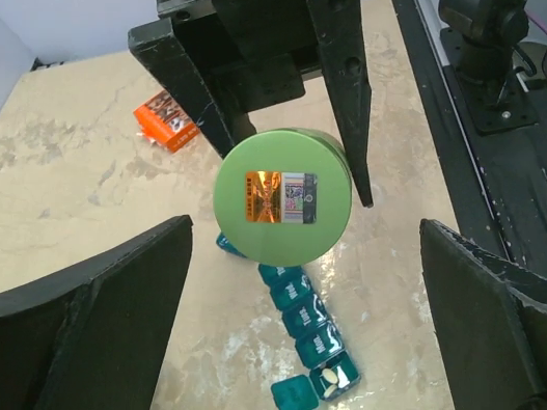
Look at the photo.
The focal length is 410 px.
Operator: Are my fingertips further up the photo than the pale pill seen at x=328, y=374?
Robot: Yes
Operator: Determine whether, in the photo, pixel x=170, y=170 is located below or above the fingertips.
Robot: Above
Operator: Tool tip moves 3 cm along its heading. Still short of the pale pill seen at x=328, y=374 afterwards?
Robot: No
